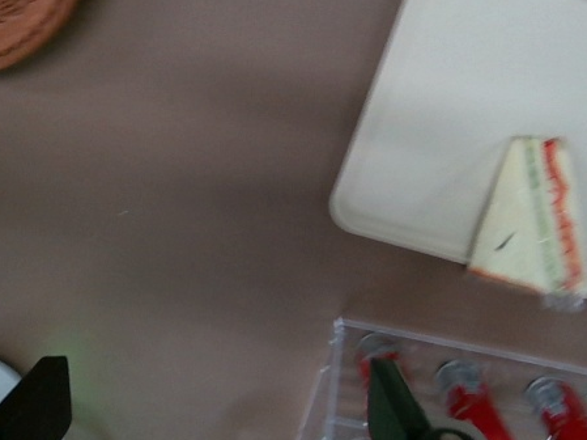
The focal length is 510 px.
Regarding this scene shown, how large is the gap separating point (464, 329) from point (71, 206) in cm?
45.2

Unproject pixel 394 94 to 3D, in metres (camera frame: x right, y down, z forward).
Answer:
(0.090, -0.113, 0.460)

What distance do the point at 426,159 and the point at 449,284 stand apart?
15.0 cm

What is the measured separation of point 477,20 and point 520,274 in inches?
8.53

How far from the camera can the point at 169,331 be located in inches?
23.59

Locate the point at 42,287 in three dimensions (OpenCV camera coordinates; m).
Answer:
(-0.292, 0.078, 0.574)

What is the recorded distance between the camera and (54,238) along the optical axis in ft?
1.78

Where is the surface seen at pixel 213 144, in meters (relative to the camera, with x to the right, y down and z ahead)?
(-0.078, -0.073, 0.488)

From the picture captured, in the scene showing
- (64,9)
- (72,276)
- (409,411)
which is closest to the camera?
(409,411)

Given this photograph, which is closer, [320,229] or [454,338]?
[320,229]

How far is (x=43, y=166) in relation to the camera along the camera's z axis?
50.3 centimetres

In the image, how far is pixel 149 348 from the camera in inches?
24.10

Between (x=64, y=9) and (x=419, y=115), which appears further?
(x=419, y=115)

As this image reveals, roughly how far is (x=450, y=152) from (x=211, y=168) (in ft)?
0.75

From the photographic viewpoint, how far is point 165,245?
1.782 ft

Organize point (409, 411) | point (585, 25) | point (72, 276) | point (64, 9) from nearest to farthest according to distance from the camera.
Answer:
point (409, 411) < point (64, 9) < point (585, 25) < point (72, 276)

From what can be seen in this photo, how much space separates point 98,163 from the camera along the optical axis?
500 millimetres

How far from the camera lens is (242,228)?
531 millimetres

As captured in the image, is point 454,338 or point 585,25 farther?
point 454,338

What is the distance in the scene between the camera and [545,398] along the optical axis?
597mm

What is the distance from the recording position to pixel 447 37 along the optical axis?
0.43 m

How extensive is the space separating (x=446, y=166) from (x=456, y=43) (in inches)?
4.47

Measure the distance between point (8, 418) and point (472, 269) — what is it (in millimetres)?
469
